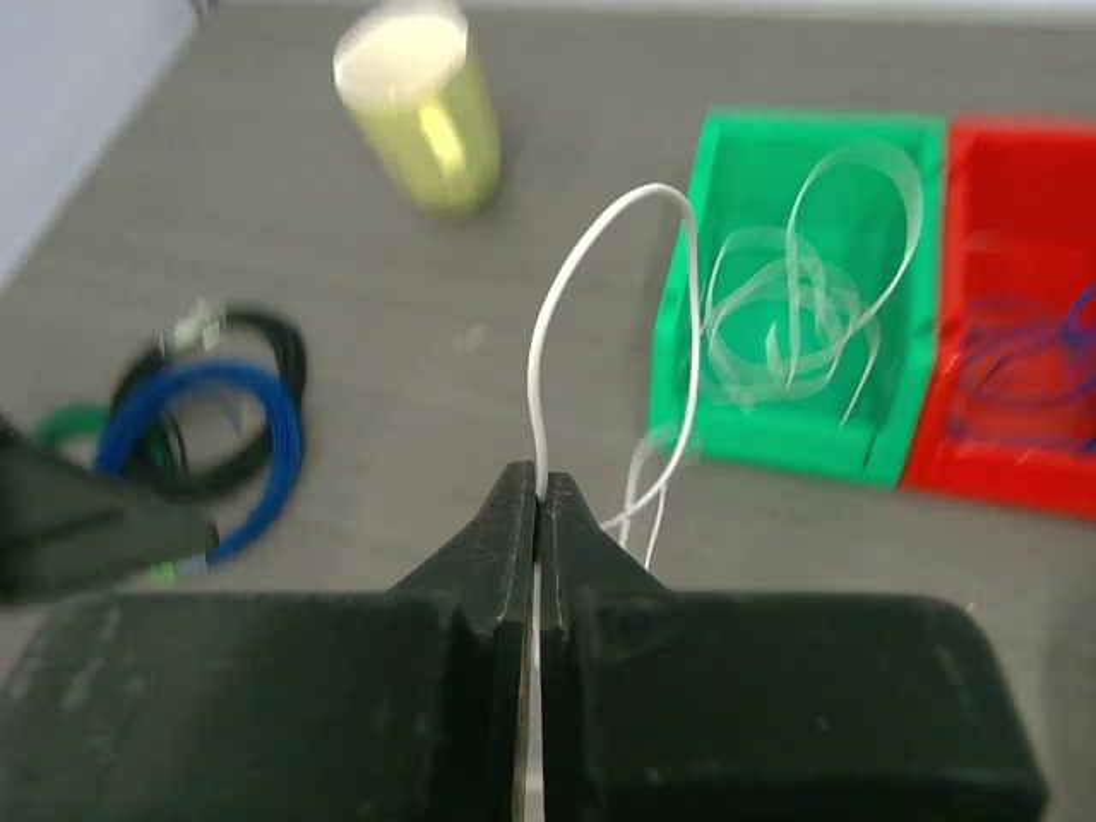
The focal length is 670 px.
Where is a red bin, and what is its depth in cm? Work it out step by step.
Pixel: (1021, 178)
Endpoints: (998, 502), (1050, 122)
Size in pixels = sqrt((1050 - 998)**2 + (502 - 122)**2) = 384 px
True size ~ 18.5 cm
Depth = focal length * true size / size in pixels = 670 * 18.5 / 384 = 32.3 cm
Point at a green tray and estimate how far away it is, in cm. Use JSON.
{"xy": [756, 154], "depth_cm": 37.0}
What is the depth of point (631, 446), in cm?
38.0
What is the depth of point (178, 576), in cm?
40.0
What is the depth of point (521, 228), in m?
0.465
